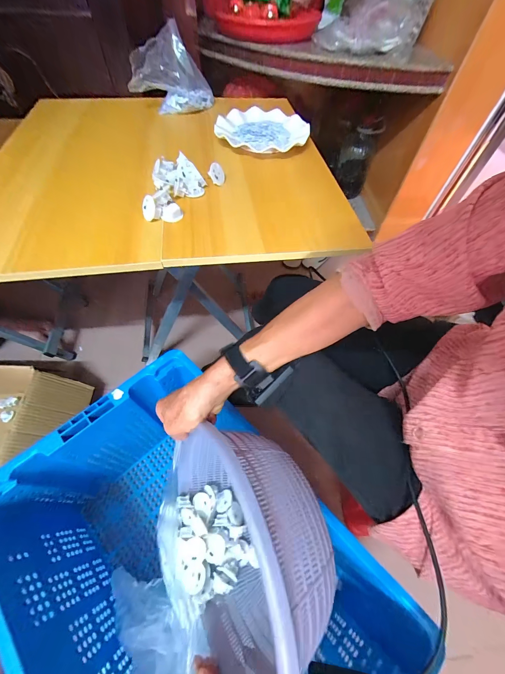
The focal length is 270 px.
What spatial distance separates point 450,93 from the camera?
2.624 feet

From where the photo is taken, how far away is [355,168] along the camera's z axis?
4.056 feet

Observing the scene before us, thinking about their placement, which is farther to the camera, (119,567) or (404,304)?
(119,567)

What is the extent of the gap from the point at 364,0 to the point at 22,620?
142.4 centimetres

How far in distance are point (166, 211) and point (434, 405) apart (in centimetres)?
42.7

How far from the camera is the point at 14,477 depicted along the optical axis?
1.369ft

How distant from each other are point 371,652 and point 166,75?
109.8 cm

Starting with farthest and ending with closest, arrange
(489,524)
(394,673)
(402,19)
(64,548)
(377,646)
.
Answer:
(402,19)
(64,548)
(377,646)
(394,673)
(489,524)

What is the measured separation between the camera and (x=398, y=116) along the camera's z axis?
1.018 metres

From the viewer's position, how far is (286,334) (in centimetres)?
30.9

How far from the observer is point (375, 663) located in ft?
1.160

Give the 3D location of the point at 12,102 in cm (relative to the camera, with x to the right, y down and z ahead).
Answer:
(-61.4, -59.9, 67.9)

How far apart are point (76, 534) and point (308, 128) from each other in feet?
3.199

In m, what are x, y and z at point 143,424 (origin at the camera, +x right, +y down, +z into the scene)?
(-0.245, 0.198, 0.598)

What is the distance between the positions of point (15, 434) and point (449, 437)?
789 millimetres

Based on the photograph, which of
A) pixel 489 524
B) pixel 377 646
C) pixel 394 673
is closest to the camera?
pixel 489 524

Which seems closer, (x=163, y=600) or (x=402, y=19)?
(x=163, y=600)

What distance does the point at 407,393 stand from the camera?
1.282ft

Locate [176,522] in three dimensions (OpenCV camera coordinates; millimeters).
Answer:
(-119, 291, 417)

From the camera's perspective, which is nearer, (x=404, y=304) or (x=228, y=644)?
(x=404, y=304)

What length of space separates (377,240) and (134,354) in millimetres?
1220

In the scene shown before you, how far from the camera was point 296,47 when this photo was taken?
0.789 metres

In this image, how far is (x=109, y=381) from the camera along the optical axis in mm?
843
